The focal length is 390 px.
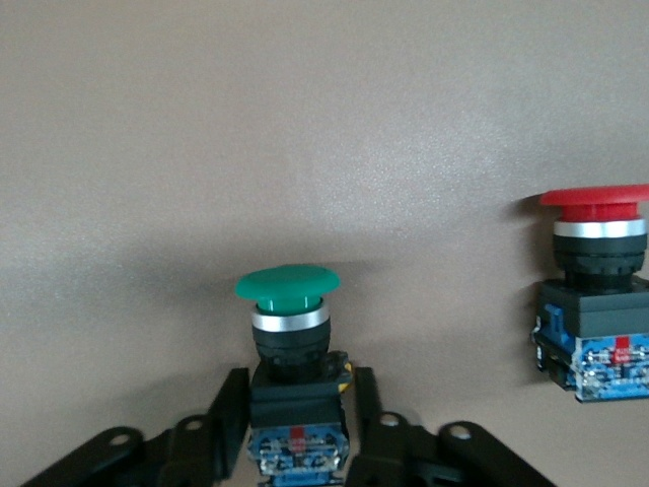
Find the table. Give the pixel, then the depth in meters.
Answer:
[325, 122], 0.160 meters

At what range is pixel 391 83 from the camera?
0.16m

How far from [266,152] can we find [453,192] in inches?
3.11

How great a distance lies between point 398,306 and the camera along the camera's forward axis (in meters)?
0.17

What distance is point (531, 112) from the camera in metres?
0.16

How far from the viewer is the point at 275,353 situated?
0.454ft

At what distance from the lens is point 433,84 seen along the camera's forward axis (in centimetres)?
15.9

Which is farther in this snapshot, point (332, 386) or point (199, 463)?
point (332, 386)

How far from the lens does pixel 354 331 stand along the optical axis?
16.6 cm

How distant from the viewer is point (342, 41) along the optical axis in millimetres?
158

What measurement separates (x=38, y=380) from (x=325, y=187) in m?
0.15

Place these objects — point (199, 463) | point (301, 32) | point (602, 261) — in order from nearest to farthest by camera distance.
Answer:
point (199, 463), point (602, 261), point (301, 32)

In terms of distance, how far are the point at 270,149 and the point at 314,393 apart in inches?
3.78

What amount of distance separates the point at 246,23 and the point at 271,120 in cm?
4.0

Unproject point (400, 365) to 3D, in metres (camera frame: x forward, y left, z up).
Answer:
(0.166, -0.031, -0.051)

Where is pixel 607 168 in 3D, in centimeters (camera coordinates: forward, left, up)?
(16.1, -11.6, 3.2)

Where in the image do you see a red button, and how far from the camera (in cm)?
(593, 294), 13.8 cm

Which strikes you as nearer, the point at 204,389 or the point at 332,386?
the point at 332,386

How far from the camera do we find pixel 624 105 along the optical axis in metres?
0.16
